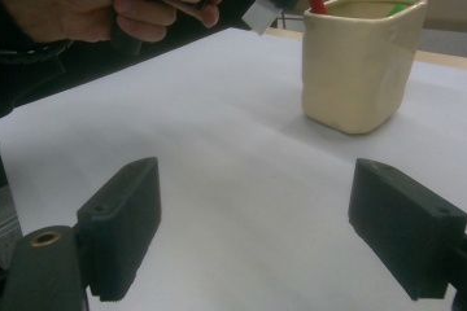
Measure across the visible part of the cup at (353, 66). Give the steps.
True span ~ 9.9 cm
Edges: (302, 66), (411, 66)
Apparent span = 411 - 302 = 109 px
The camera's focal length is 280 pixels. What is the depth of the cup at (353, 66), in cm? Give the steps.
Distance from the camera = focal length * true span / apparent span = 280 * 9.9 / 109 = 25.4 cm
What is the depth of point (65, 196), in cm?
27.1
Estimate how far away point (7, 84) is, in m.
0.24
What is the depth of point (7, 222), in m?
1.11
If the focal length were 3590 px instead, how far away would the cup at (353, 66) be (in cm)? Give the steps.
Distance from the camera = focal length * true span / apparent span = 3590 * 9.9 / 109 = 326.1 cm
